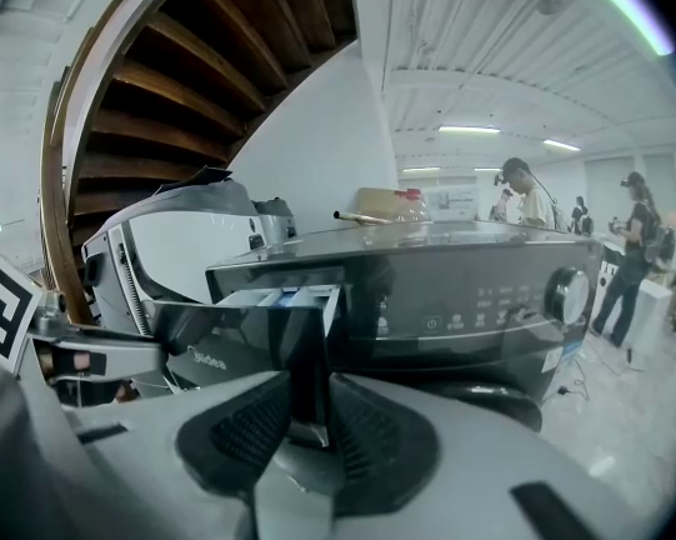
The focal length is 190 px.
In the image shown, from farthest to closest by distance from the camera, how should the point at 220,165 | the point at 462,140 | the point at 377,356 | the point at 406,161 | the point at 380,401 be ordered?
the point at 406,161 → the point at 462,140 → the point at 220,165 → the point at 377,356 → the point at 380,401

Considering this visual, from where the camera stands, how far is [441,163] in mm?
4086

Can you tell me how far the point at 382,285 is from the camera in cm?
18.2

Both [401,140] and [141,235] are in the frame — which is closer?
[141,235]

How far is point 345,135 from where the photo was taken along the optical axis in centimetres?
140.0

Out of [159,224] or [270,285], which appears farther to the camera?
[159,224]

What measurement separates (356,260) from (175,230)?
46.5 cm

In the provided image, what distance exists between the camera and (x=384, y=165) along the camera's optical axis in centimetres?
149.6

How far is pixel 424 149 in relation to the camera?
3.637 meters

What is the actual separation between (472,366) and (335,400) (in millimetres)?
185

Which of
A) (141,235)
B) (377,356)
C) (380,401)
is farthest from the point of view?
(141,235)

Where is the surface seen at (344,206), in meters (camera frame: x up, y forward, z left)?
(0.529, 1.558, -0.058)

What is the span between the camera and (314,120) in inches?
52.66

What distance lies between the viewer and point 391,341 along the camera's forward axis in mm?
191

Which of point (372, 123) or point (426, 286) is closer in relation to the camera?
point (426, 286)

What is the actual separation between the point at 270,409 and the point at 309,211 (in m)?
1.591

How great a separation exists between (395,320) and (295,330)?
0.123 metres

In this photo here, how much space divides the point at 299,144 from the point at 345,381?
172.7cm

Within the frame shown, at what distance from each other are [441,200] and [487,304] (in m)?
0.415

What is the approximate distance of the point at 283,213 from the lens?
1.178m

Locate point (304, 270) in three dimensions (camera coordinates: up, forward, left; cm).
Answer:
(-0.1, 20.4, 3.7)

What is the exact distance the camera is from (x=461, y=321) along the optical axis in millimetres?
176

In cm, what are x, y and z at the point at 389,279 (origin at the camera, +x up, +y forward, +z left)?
(-0.9, 18.0, -4.9)
